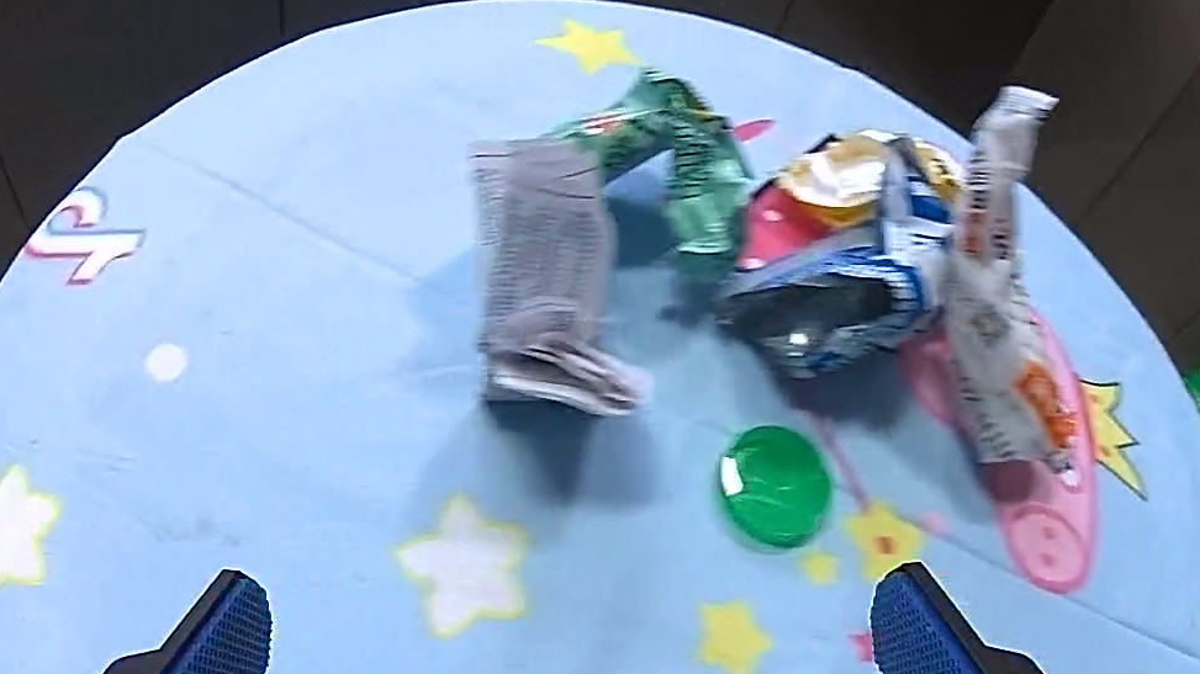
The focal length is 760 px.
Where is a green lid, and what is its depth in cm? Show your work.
Pixel: (776, 486)
Edges: (774, 425), (774, 551)
Apparent size = 551 - 425 = 126 px
True size ≈ 4.0 cm
Depth = focal length * true size / apparent size = 760 * 4.0 / 126 = 24.1 cm
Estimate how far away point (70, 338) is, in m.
0.205
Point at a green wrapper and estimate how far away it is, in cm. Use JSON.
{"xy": [690, 157], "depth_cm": 23.7}
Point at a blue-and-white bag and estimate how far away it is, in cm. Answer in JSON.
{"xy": [856, 274], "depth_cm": 20.9}
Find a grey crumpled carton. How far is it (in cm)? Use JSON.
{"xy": [542, 274], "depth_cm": 20.5}
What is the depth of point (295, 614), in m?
0.180
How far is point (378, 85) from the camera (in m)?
0.302
